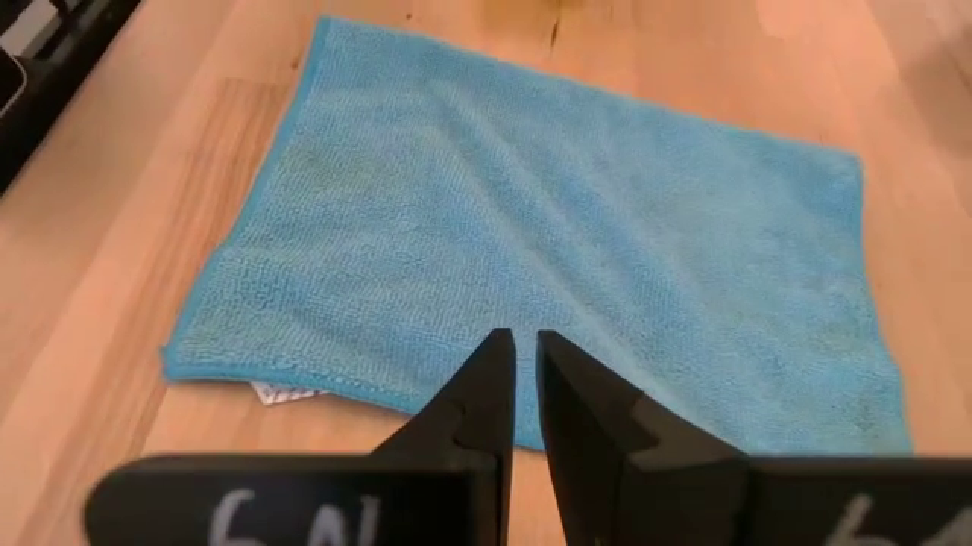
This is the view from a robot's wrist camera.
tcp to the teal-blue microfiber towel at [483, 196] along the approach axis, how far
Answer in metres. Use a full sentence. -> The gripper's remaining advance to be level with the teal-blue microfiber towel at [483, 196] is 0.132 metres.
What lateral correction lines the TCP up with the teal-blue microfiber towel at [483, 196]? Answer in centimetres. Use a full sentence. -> The side offset from the fingertips to the teal-blue microfiber towel at [483, 196] works out to 1.1 centimetres left.
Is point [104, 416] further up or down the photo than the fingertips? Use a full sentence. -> In the photo, point [104, 416] appears further down.
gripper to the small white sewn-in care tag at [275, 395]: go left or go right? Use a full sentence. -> For alignment with the small white sewn-in care tag at [275, 395], the direction of travel is left.
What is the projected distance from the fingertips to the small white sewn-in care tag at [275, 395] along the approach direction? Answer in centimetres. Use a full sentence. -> The forward offset of the small white sewn-in care tag at [275, 395] from the gripper's fingertips along the gripper's axis is 5.6 centimetres.
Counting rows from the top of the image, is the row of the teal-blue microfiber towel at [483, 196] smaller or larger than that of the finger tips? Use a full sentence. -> The row number is smaller for the teal-blue microfiber towel at [483, 196].
